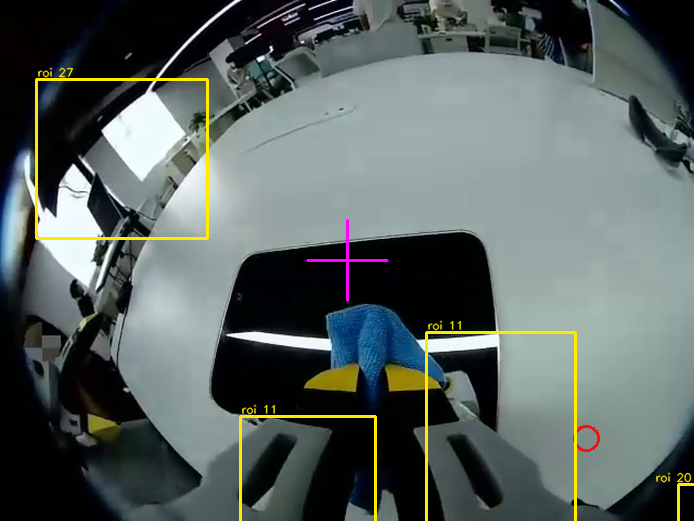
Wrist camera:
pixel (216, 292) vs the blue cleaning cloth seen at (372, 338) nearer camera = blue cleaning cloth seen at (372, 338)
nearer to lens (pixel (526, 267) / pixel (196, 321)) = pixel (526, 267)
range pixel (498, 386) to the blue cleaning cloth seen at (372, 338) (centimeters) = 8.1
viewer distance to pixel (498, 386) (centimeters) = 9.8
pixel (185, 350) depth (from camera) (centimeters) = 19.9
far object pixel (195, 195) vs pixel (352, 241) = pixel (195, 195)
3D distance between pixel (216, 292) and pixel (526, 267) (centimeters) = 30.0
